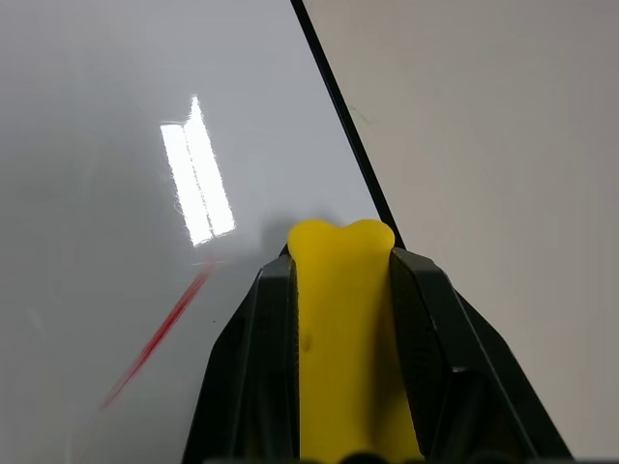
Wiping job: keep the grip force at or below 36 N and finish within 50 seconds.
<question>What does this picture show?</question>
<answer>A black gripper holds a yellow block-like object near a shiny, whiteboard-like surface with a red streak on it.</answer>
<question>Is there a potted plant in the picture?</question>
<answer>No, there is no potted plant in view.</answer>
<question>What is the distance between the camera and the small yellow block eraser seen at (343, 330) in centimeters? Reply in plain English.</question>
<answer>The camera is separated from the small yellow block eraser seen at (343, 330) by 8.7 centimeters.</answer>
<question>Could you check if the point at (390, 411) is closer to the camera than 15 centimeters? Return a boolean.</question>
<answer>True</answer>
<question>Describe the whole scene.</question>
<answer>A glossy pale grey surface with a bright light reflection and a red streak fills the left side, and a dark edge separates it from a plain beige area on the right. At the bottom, two black gripper fingers hold a yellow object between them.</answer>
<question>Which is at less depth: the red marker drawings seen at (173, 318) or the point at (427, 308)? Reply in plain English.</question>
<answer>Comparing the red marker drawings seen at (173, 318) and the point at (427, 308), the smaller distance from the camera belongs to the point at (427, 308).</answer>
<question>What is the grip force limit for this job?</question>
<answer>36 N</answer>
